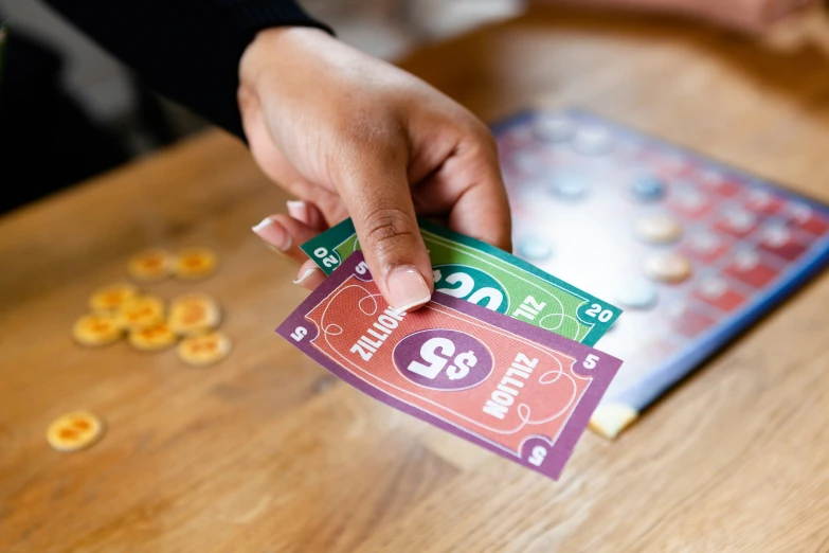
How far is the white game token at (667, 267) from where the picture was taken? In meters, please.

0.462 m, roughly.

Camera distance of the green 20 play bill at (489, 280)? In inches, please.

Close to 15.0 in.

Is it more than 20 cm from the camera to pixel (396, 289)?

Yes

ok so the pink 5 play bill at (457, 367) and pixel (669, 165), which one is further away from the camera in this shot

The farther one is pixel (669, 165).

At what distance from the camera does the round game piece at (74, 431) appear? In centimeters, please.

Estimated at 41.2 cm.

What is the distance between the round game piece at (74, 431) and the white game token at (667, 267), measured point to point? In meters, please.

approx 0.233 m

